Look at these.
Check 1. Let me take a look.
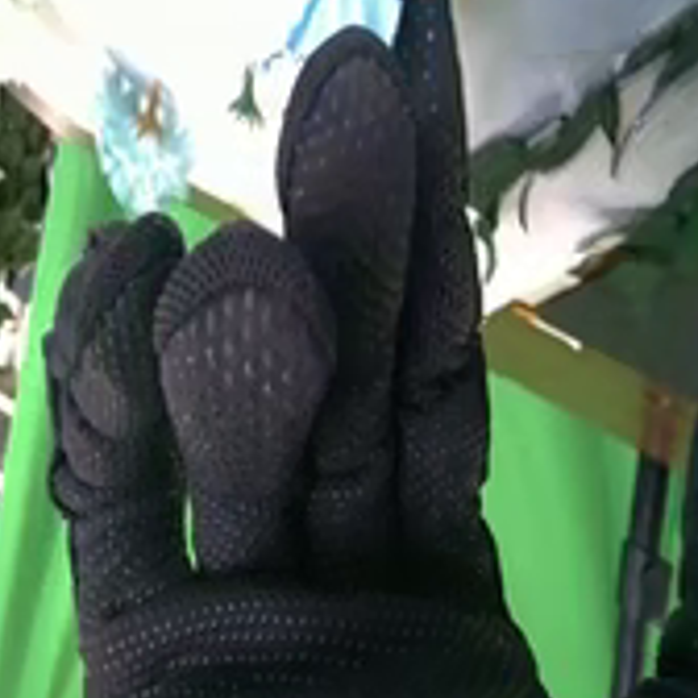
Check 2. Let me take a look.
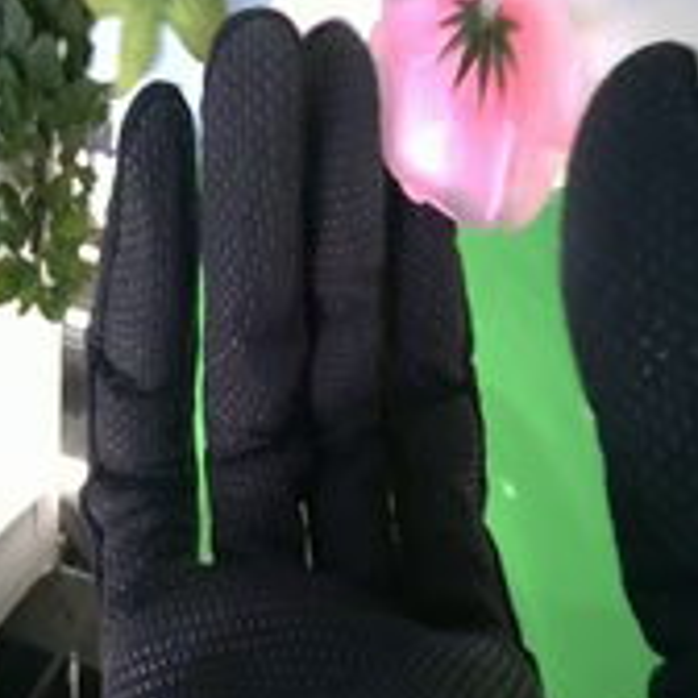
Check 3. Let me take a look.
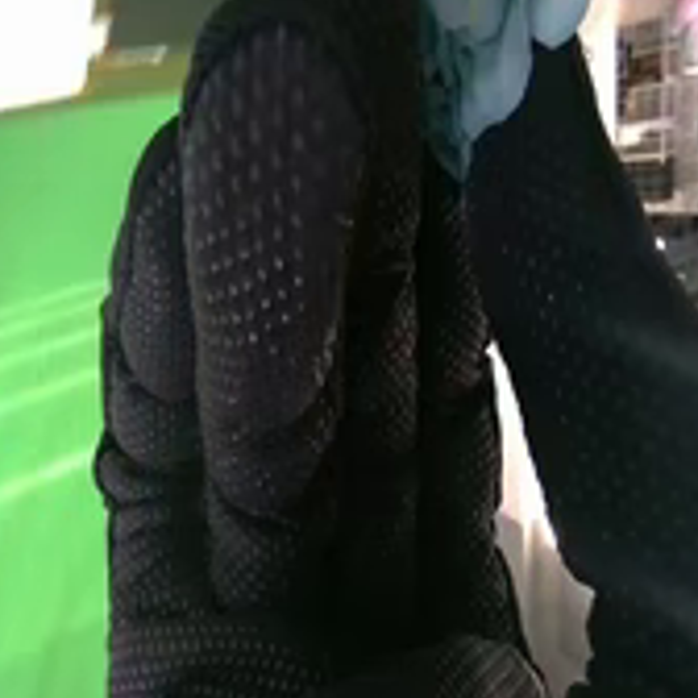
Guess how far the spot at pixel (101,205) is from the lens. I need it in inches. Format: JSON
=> {"estimate_in": 38.4}
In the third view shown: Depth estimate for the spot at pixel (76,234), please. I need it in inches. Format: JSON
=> {"estimate_in": 37.9}
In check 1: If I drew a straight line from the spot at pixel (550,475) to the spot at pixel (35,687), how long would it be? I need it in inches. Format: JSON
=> {"estimate_in": 51.0}
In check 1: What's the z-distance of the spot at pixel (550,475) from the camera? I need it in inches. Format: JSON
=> {"estimate_in": 45.3}
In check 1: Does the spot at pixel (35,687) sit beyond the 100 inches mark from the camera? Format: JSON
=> {"estimate": false}
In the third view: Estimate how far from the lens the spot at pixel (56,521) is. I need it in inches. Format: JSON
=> {"estimate_in": 41.3}
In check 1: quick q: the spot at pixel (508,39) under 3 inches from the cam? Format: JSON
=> {"estimate": false}
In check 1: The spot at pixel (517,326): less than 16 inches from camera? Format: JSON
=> {"estimate": true}
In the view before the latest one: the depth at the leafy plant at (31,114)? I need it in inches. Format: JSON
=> {"estimate_in": 92.8}
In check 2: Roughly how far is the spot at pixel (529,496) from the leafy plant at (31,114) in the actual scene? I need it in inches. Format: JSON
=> {"estimate_in": 102.9}
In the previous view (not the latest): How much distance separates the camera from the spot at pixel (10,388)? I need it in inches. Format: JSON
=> {"estimate_in": 107.9}
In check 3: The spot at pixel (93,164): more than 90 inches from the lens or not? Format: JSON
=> {"estimate": false}
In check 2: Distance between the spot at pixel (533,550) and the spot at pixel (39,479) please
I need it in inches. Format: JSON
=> {"estimate_in": 126.6}
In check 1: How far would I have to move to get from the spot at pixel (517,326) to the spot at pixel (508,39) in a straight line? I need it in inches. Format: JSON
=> {"estimate_in": 6.1}
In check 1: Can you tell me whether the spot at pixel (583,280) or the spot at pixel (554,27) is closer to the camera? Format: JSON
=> {"estimate": "spot at pixel (554,27)"}
